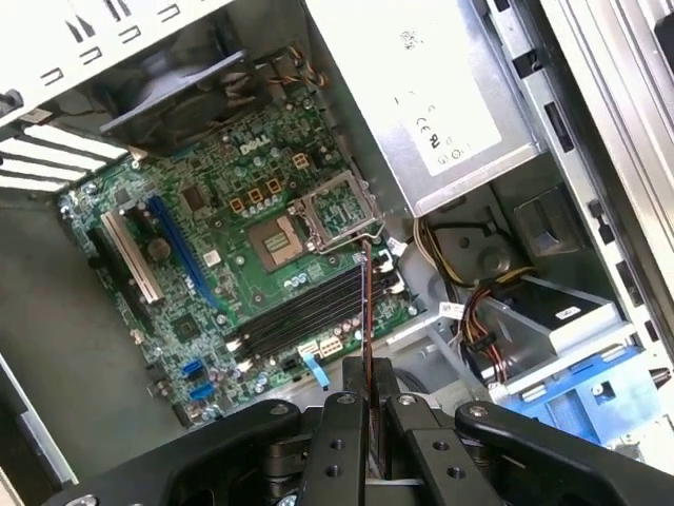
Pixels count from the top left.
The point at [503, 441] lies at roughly 10 cm from the camera.
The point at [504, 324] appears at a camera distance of 31 cm.
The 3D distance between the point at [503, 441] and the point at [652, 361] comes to 19 cm.
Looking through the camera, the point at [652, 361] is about 23 cm away.
